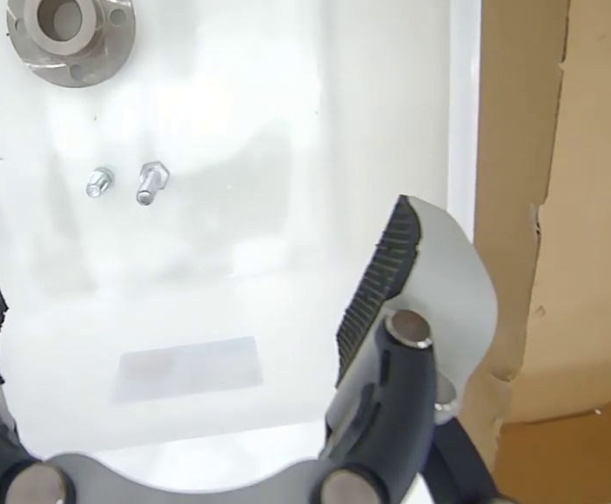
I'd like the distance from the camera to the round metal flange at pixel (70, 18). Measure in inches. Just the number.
5.7

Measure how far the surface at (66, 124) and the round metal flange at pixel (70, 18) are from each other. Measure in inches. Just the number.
2.0

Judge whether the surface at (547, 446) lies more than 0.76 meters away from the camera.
Nope.

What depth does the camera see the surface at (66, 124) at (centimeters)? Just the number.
17.8

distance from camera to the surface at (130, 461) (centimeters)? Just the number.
27.1

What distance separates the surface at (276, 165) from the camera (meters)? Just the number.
0.215

